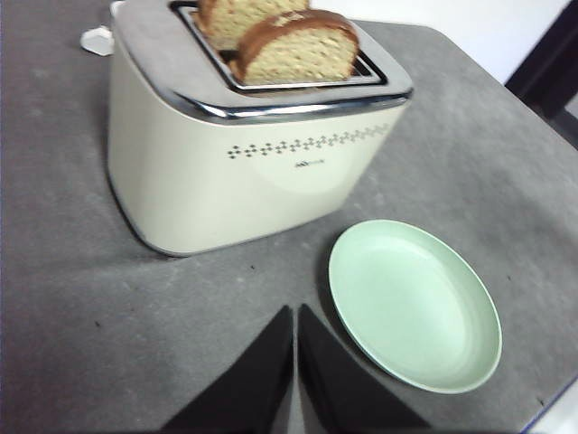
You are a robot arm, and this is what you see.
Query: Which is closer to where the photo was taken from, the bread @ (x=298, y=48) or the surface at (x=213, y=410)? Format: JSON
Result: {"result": "surface at (x=213, y=410)"}
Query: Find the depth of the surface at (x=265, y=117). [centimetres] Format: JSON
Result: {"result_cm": 28.3}
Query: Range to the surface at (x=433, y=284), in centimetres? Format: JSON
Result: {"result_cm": 48.8}
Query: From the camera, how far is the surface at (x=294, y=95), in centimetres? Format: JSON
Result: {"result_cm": 30.2}
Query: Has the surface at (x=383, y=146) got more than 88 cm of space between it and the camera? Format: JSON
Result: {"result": false}
